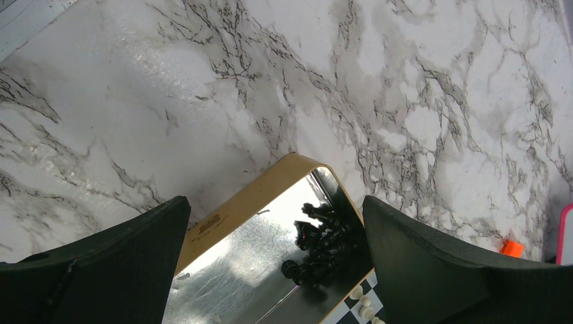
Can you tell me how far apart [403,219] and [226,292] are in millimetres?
195

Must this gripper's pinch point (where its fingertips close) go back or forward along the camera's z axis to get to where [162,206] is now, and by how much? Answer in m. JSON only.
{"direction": "back", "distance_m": 0.026}

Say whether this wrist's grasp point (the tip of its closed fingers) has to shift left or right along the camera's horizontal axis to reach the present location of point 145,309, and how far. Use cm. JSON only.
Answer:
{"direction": "left", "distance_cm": 4.4}

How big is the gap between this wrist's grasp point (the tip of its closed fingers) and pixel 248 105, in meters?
0.106

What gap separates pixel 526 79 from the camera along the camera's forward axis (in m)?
0.363

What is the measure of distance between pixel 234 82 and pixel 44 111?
12.1 cm

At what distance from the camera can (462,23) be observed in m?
0.303

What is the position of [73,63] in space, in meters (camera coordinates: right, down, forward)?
(-0.134, -0.063, 0.180)

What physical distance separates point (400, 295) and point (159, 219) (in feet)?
0.305

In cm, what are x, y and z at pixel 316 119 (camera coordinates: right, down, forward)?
(2.4, -4.0, 25.6)

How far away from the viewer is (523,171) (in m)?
0.400

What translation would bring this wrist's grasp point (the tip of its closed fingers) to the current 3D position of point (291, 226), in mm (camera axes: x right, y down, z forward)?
(9, 36, 116)

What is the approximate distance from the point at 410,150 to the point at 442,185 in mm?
72

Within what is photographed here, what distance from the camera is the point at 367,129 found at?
11.02 inches

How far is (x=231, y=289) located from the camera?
0.253 meters

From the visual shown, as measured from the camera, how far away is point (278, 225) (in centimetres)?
25.9

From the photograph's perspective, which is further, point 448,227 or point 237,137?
point 448,227

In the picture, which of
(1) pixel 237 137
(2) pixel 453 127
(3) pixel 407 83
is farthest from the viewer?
(2) pixel 453 127

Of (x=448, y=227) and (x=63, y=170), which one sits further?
(x=448, y=227)

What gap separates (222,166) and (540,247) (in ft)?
1.716

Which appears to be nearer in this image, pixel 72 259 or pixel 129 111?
pixel 72 259

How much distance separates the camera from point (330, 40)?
0.246 meters

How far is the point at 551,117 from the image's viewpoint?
0.400 m

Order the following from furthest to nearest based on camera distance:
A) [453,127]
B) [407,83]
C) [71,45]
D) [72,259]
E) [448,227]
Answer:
[448,227] → [453,127] → [407,83] → [71,45] → [72,259]

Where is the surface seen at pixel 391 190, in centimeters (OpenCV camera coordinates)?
(10.7, 2.6, 30.7)

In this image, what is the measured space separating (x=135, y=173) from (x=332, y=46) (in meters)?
0.186

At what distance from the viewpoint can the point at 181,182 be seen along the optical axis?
8.67 inches
